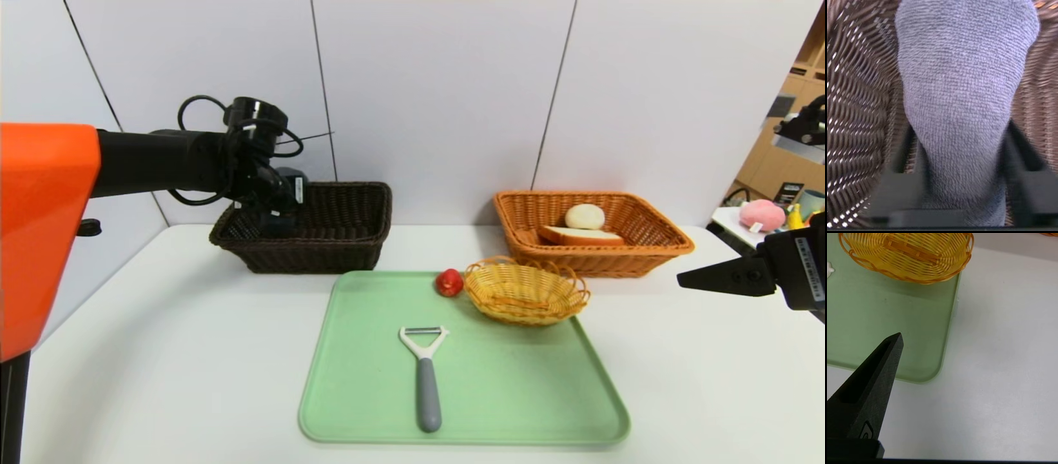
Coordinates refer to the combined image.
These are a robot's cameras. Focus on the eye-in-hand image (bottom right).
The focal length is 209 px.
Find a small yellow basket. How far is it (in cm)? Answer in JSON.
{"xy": [907, 255], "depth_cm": 31.3}
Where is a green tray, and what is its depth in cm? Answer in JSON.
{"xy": [884, 329], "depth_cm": 32.4}
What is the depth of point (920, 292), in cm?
32.6
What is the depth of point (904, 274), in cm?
29.4
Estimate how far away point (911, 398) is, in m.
0.32
